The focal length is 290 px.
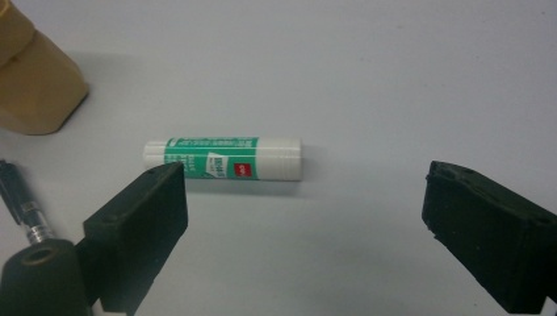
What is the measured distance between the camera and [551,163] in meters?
0.162

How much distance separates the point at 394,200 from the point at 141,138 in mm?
177

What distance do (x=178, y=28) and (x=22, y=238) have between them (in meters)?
0.210

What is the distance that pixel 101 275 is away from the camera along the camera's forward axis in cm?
6.3

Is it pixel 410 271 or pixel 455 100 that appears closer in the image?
pixel 410 271

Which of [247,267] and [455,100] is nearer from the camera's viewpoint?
[247,267]

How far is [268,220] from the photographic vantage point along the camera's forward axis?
0.166 m

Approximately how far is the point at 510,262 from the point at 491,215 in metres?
0.011

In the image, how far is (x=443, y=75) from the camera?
8.07 inches

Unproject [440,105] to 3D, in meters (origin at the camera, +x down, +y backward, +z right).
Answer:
(-0.035, -0.192, 0.110)

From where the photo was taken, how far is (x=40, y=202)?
18.9 centimetres

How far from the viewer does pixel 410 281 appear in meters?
0.141

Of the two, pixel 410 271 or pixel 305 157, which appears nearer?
pixel 410 271

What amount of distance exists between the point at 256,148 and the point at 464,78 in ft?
0.518

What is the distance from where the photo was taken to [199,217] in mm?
171

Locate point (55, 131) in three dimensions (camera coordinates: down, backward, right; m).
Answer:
(-0.021, -0.222, -0.174)

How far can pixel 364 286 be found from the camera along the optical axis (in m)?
0.142

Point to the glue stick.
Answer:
(225,158)
